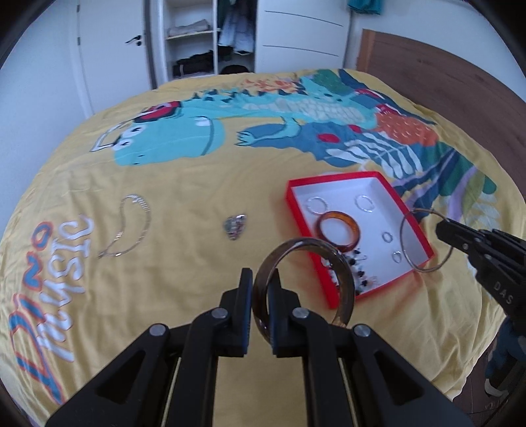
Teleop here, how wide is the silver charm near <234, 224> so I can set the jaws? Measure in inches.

1.2 inches

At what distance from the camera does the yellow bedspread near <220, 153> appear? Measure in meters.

0.419 meters

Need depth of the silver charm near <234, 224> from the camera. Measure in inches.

12.2 inches

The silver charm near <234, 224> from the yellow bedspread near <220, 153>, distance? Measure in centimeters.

19.5 centimeters

